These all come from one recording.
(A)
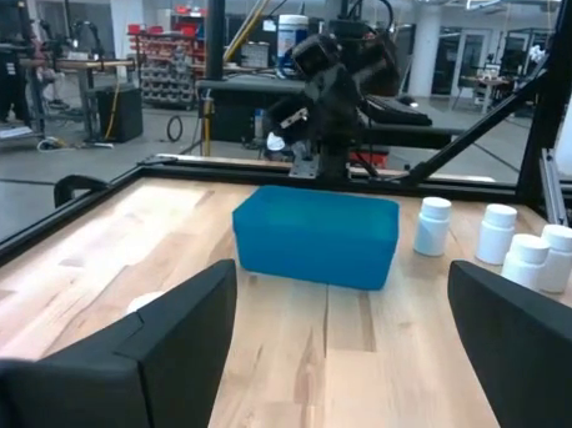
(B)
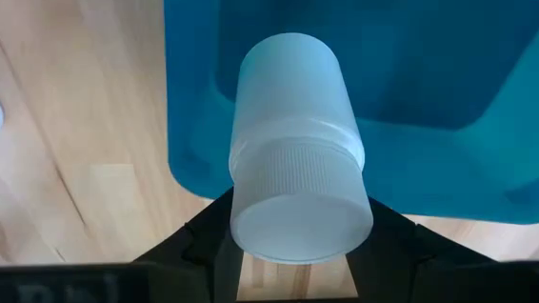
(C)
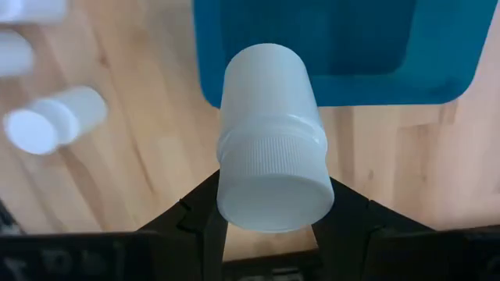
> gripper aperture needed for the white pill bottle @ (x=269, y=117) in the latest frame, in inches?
1.4
